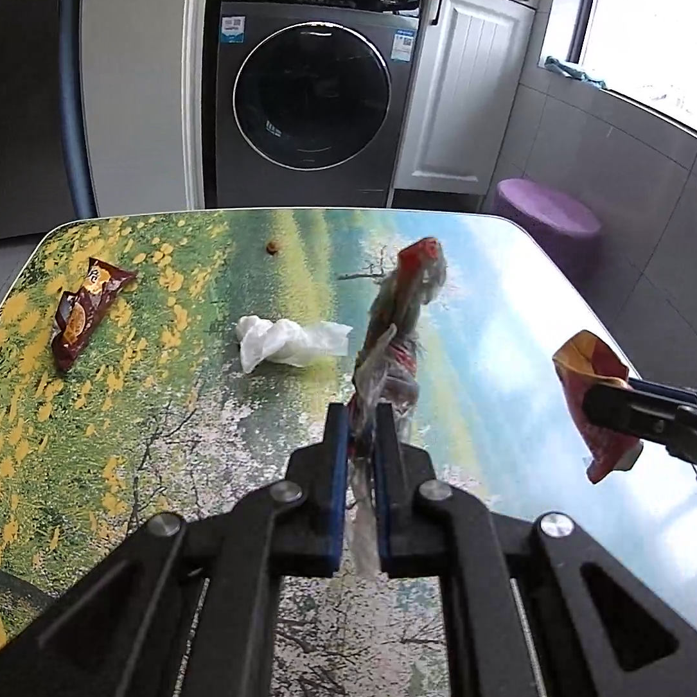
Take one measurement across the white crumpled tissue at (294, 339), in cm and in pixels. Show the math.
Real size ≈ 3.1 cm
Endpoints: (292, 320), (298, 367)
Size in the image = √((298 − 292)² + (367 − 320)²) = 47 px
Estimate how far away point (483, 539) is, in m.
0.06
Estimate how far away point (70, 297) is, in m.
0.24
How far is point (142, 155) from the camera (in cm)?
96.5
